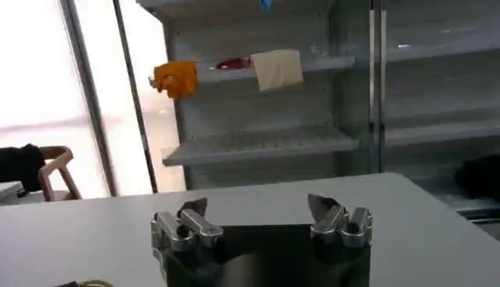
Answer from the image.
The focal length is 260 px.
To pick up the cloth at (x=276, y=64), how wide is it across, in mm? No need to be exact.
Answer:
190
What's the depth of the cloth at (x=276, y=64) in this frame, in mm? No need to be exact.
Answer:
1092
